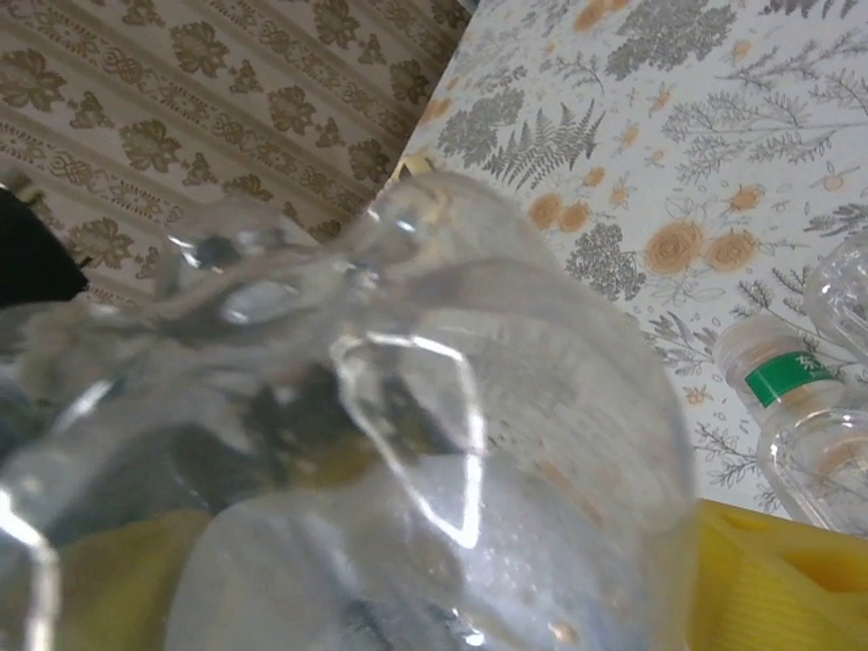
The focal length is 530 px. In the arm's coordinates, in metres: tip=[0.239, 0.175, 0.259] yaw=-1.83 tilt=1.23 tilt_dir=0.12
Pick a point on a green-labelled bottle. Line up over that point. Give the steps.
Green-labelled bottle: at (794, 387)
Where the gripper would land: (856, 628)
Error right in the picture ≈ 0.027 m (measured parallel to the ground, though from here the point appears left of the landing spot)
Error up in the picture ≈ 0.090 m
Picture right, in the arm's axes = (cos(yaw), sin(yaw)) = (cos(-1.83), sin(-1.83)) = (-0.256, -0.967)
Picture up, in the arm's axes = (-sin(yaw), cos(yaw)) = (0.967, -0.256)
Move = error right * picture right + error up * picture up = 0.027 * (-0.256, -0.967) + 0.090 * (0.967, -0.256) = (0.080, -0.049) m
Goal = tip + move = (0.239, 0.175) + (0.080, -0.049) = (0.319, 0.126) m
Distance to move = sqrt(0.080^2 + (-0.049)^2) = 0.094 m
Lined up before moving (within 0.02 m)? 0.094 >= 0.02, so no
